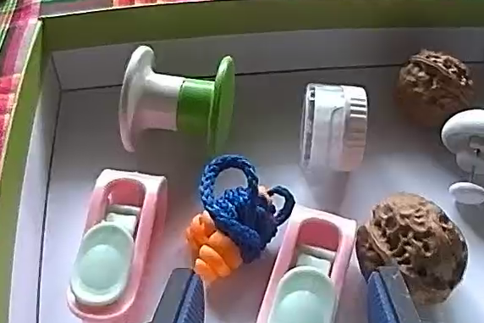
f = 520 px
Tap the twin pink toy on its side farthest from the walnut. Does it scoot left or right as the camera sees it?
Right.

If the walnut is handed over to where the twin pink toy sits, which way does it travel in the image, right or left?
Left.

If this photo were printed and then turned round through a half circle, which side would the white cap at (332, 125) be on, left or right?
Left.

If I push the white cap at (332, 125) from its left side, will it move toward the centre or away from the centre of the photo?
Away from the centre.

